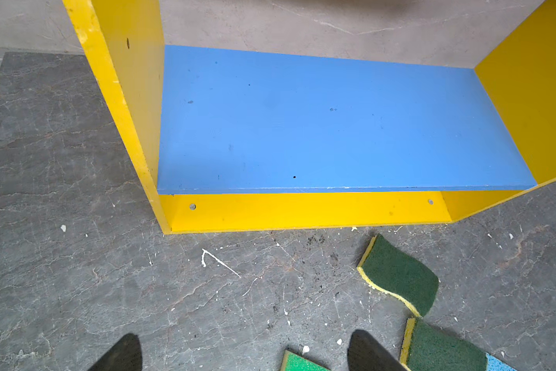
**Question:** Is the dark-green sponge near (x=442, y=359) closer to the image's left edge than to its right edge?
**Answer:** No.

**Question:** From the camera's perspective, if the gripper moves sideways to knock the green sponge near (x=393, y=271) aside, is the gripper side farthest from the green sponge near (x=393, y=271) its right or left?
**Answer:** Left.

**Question:** From the camera's view, is it false that the green sponge near (x=393, y=271) is to the right of the gripper?
**Answer:** No.

**Question:** Within the frame, could more equal-width items be lined up side by side to the right of the dark-green sponge near (x=442, y=359) than to its left?
**Answer:** No.

